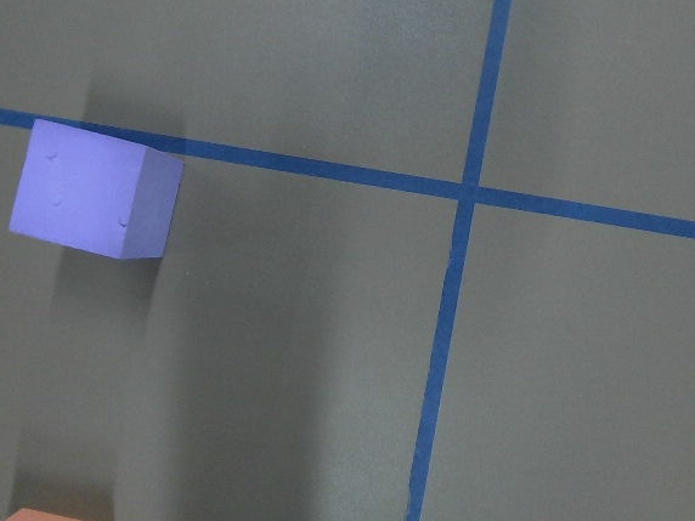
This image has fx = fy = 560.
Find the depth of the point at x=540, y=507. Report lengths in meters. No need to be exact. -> 0.34 m from the camera.
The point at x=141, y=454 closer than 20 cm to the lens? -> Nope.
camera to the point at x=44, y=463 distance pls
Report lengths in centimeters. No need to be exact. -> Maybe 35 cm.
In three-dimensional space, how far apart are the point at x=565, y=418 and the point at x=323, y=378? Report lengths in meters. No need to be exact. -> That's roughly 0.15 m.
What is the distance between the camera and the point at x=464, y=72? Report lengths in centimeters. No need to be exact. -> 34 cm, roughly.
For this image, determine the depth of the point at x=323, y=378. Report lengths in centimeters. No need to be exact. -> I'd estimate 34 cm.
